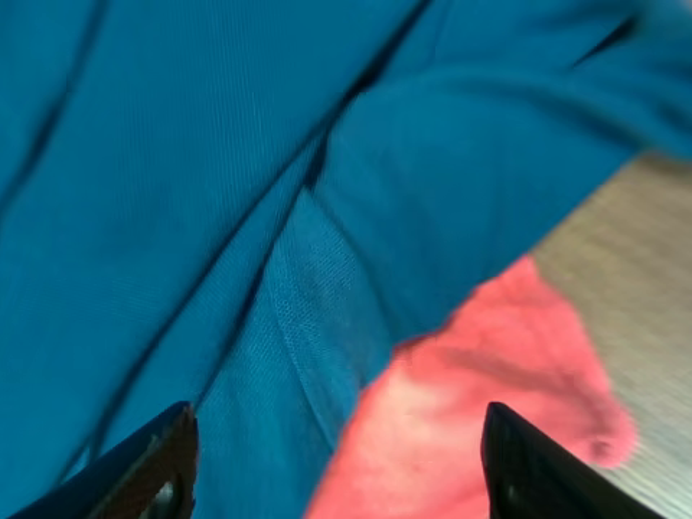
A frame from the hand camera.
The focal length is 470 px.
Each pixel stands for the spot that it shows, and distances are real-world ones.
line length the point at <222, 219> to the point at <534, 293>	11.1cm.
camera range to the point at <299, 420>	15.0cm.
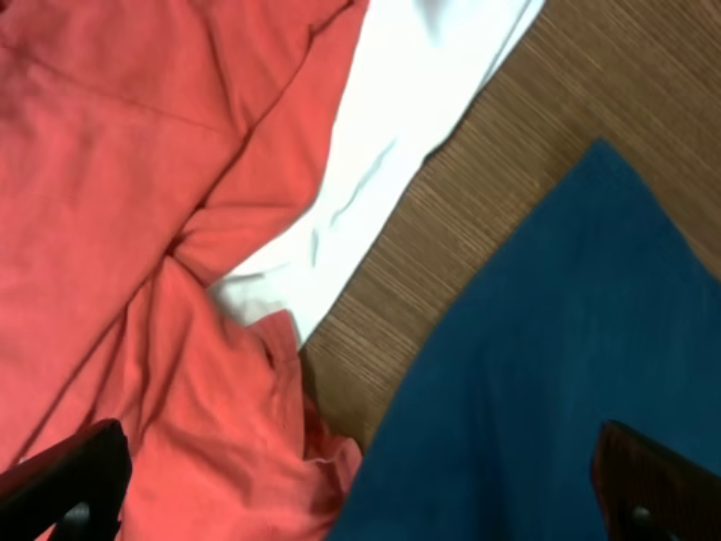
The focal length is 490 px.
line length the point at <29, 417> to the point at <68, 77>	15.2cm.
camera range to the point at <68, 77>	21.7cm.
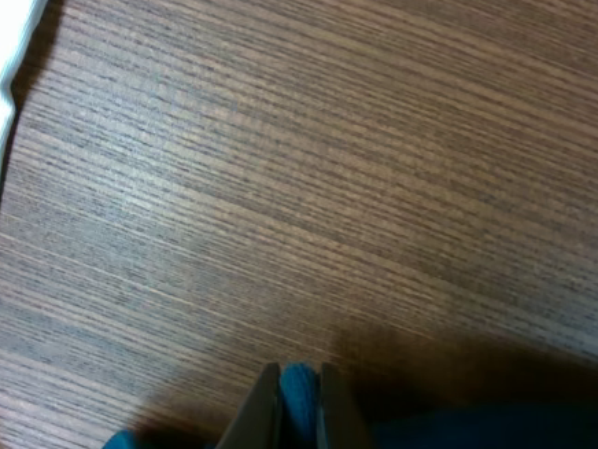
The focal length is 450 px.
line length the point at <419, 278> to the point at <136, 446>	10.2cm.
camera range to the point at <136, 446>	13.7cm.
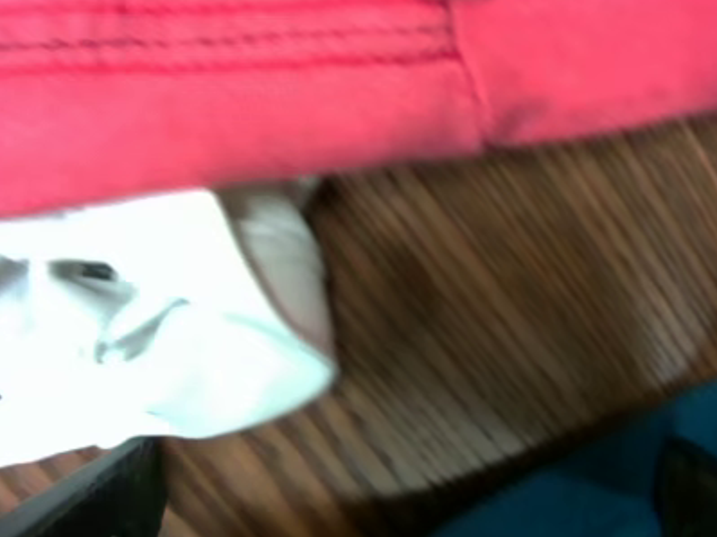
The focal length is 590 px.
line length the point at <534, 216> to the point at <106, 290>	6.3cm.
camera range to the point at <606, 101>	6.9cm.
